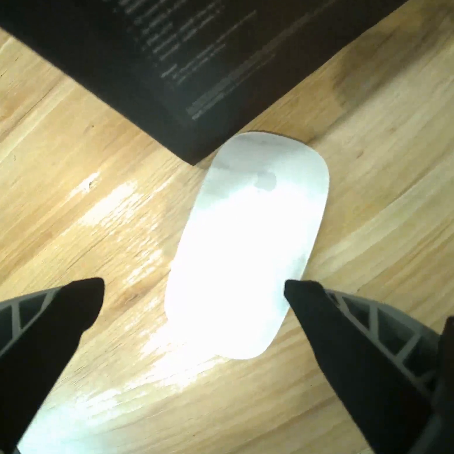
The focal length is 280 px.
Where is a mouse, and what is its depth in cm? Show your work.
Position in the image: (247, 247)
Endpoints: (207, 345), (288, 137)
Span in the image = sqrt((288 - 207)^2 + (345 - 137)^2) = 223 px
Actual span ≈ 11.0 cm
Depth = focal length * actual span / span in the image = 280 * 11.0 / 223 = 13.8 cm
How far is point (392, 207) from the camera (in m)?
0.128
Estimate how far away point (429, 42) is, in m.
0.127
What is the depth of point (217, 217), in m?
0.133
